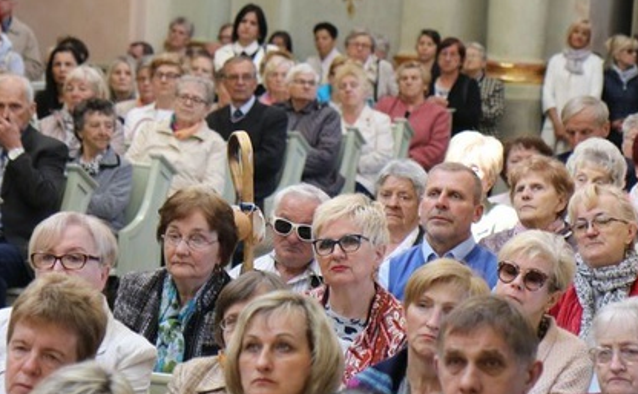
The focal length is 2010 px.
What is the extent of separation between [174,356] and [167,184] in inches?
124

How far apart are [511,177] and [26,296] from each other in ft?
11.8

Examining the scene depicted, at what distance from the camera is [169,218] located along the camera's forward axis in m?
5.71

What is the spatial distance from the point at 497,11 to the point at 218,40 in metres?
1.98

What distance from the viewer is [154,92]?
35.8ft

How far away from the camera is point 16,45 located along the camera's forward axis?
13.2m

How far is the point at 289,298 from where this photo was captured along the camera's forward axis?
13.7 ft

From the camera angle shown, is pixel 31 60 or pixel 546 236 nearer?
pixel 546 236

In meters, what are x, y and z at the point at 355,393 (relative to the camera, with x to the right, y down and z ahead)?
(0.06, 0.33, 3.39)

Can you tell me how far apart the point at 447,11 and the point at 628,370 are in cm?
1021

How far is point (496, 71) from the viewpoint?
1410 centimetres

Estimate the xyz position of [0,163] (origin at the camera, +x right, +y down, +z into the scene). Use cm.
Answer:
(-132, -14, 838)

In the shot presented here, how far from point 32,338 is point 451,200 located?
2.47 metres

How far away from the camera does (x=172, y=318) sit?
5625 millimetres

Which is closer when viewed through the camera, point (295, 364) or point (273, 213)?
point (295, 364)

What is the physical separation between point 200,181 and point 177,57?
1.57 metres

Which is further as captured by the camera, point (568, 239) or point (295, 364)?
point (568, 239)

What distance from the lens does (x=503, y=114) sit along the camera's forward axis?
13.8 meters

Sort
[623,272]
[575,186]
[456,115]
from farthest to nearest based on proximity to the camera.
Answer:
[456,115] > [575,186] > [623,272]

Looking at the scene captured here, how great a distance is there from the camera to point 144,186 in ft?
28.7

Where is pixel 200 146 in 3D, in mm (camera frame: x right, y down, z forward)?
(-563, -240, 9533)

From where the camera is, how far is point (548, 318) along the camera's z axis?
16.8ft

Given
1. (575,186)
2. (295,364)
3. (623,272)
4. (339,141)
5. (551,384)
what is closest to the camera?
(295,364)
